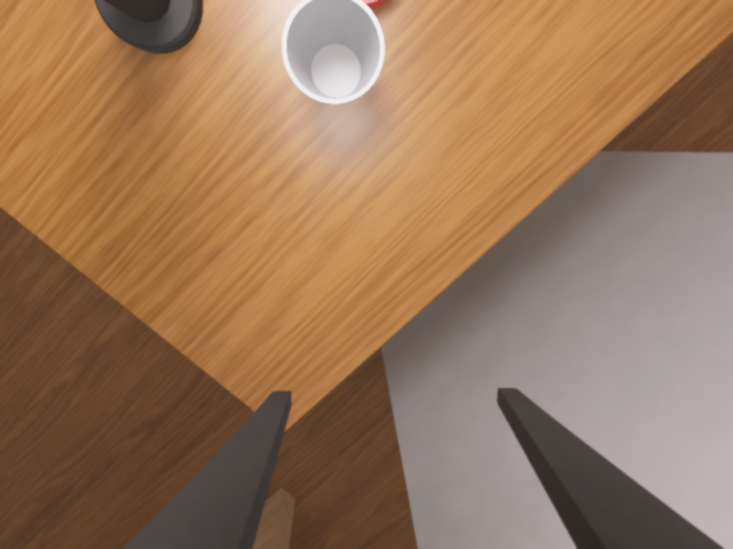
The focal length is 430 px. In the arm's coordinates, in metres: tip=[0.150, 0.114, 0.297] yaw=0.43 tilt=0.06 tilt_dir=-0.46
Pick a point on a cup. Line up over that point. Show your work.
Cup: at (332, 48)
Spot straight below the gripper: (359, 220)
Offset right in the picture ≈ -0.023 m
Offset up in the picture ≈ 0.166 m
Picture right, in the arm's axes = (cos(yaw), sin(yaw)) = (cos(0.43), sin(0.43)) = (0.909, 0.417)
Picture up, in the arm's axes = (-sin(yaw), cos(yaw)) = (-0.417, 0.909)
Move = offset right · picture right + offset up · picture up = -0.023 · (0.909, 0.417) + 0.166 · (-0.417, 0.909) = (-0.090, 0.141) m
New position = tip + move = (0.150, 0.114) + (-0.090, 0.141) = (0.060, 0.255) m
Length of the move = √((-0.090)² + 0.141²) = 0.167 m
Lined up already (within 0.02 m)? 0.167 ≥ 0.02, so no
